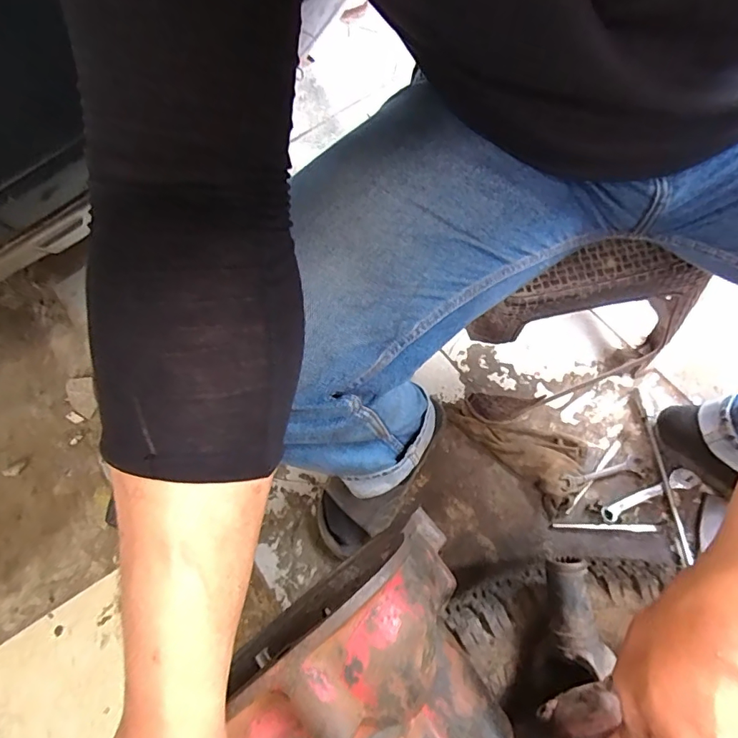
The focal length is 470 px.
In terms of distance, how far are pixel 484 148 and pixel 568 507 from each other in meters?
0.541

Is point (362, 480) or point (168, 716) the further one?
point (362, 480)

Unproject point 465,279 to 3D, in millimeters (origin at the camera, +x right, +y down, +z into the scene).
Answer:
(78, -73, 380)

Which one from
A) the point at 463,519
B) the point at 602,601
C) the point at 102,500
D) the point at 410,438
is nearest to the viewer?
the point at 602,601

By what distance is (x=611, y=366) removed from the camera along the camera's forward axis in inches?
30.16

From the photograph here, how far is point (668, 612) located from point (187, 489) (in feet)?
0.986

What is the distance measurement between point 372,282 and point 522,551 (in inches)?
21.39

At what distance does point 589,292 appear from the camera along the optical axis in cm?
52.5

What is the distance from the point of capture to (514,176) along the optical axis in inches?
14.82

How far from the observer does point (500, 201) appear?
0.375 m

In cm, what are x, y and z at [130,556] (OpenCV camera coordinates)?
(-11.1, 8.7, 21.7)

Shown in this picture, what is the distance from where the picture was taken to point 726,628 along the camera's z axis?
0.898 feet

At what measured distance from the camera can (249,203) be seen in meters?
0.233

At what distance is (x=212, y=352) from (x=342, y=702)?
20.3 cm

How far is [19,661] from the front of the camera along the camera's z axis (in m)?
0.689

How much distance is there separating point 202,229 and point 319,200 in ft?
0.379

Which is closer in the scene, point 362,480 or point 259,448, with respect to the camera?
point 259,448

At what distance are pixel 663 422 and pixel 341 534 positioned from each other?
0.505 metres

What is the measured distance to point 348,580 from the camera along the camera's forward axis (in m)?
0.583

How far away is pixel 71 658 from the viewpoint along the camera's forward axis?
68.6 cm

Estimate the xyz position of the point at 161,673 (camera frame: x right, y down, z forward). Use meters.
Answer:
(-0.091, 0.134, 0.206)

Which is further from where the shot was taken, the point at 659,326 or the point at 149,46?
the point at 659,326

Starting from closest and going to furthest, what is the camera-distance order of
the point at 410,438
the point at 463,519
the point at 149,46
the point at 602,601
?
the point at 149,46 → the point at 602,601 → the point at 410,438 → the point at 463,519
